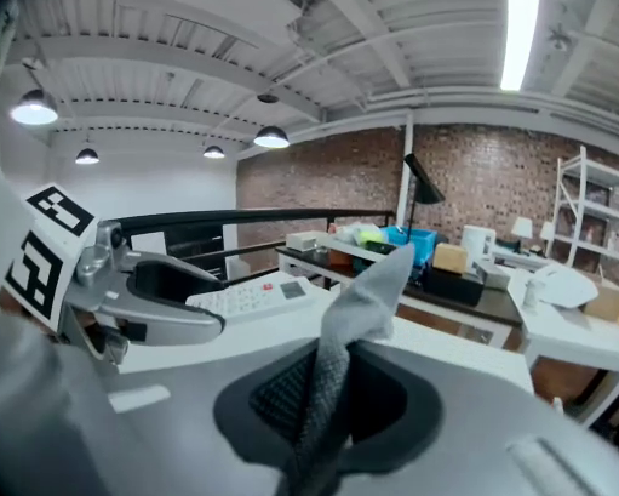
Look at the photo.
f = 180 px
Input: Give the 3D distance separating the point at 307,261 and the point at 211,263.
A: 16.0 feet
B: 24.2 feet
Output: A
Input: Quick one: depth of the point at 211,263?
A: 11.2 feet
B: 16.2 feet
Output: B
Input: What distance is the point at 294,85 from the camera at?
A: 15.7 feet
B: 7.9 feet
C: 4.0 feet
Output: B
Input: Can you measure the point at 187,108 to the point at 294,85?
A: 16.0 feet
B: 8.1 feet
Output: B
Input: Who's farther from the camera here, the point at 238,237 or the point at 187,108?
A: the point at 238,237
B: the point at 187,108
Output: A
